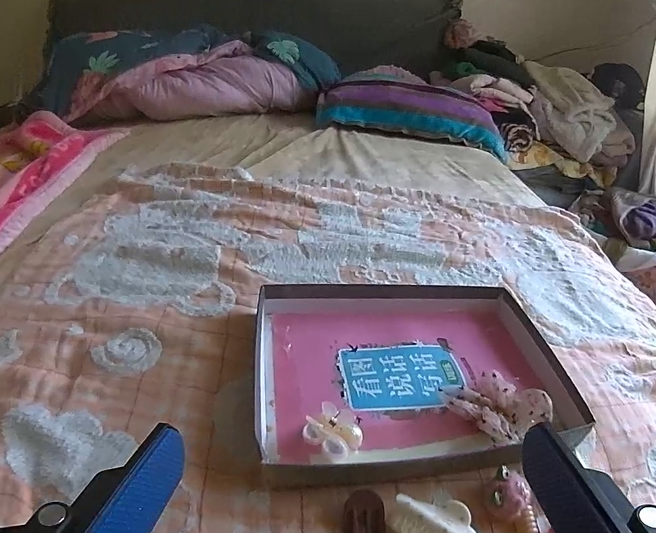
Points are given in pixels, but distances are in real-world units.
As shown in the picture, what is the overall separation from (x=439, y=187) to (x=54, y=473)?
86.3 centimetres

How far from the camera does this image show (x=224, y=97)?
4.044ft

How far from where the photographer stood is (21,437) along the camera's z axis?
27.6 cm

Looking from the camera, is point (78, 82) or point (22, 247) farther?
point (78, 82)

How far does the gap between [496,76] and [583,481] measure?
1899mm

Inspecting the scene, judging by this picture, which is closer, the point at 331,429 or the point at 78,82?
the point at 331,429

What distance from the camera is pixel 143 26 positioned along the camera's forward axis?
169.1 centimetres

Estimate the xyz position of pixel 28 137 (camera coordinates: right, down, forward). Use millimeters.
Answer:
(-875, -404, 946)

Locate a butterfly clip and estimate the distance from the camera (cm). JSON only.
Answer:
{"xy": [332, 430], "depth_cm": 30.6}

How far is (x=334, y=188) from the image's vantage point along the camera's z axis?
30.90 inches

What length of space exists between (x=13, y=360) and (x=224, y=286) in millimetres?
272

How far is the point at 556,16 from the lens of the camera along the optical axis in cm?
181.6

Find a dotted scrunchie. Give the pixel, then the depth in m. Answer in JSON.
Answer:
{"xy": [494, 408], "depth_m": 0.344}

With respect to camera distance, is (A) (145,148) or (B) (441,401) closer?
(B) (441,401)

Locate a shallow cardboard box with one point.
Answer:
(261, 384)

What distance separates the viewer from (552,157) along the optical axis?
5.229 ft

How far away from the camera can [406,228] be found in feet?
2.27

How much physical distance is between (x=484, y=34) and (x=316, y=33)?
0.92 m

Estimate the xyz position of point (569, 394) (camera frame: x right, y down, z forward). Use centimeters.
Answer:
(24.2, 12.3, 35.2)

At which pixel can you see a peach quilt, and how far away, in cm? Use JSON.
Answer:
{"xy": [94, 397], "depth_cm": 33.3}

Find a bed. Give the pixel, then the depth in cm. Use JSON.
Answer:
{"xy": [215, 168], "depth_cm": 79.1}

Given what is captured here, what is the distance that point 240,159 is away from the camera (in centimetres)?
93.2
